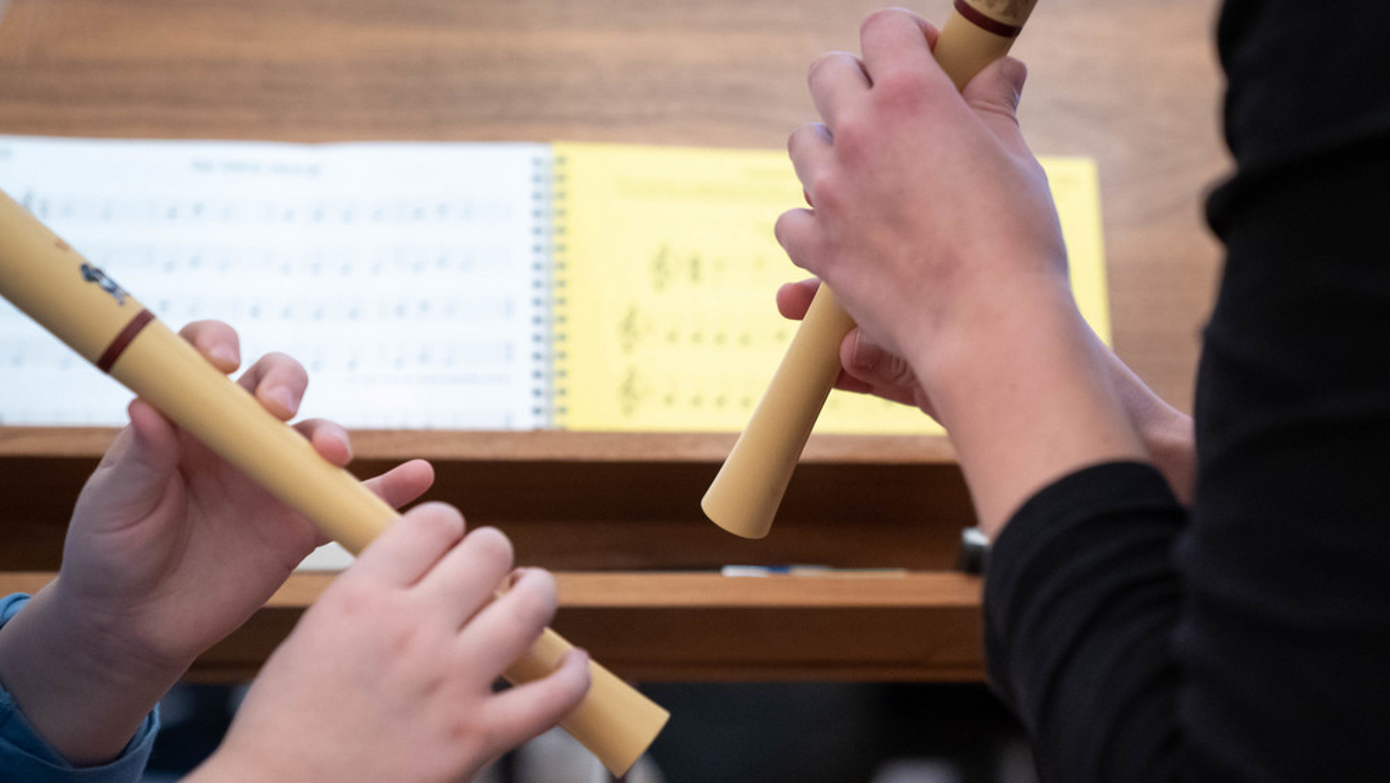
Input: Tell me if the spiral binding at (552,288) is beyond 0.4 metres from the camera. Return a boolean.
Output: true
Input: Which one is farther, camera-wise: the spot at pixel (128,177) or the spot at pixel (1159,512)?
Output: spot at pixel (128,177)
Input: So how far away from us is the spot at pixel (395,344) in this picture? (Unit: metres)
Output: 0.718
Input: distance camera the spot at pixel (394,145)
(Unit: metres)
Output: 0.767
Input: Find the distance between the spiral binding at (552,288) and the spot at pixel (394,145). (Unit: metres)
Output: 0.118
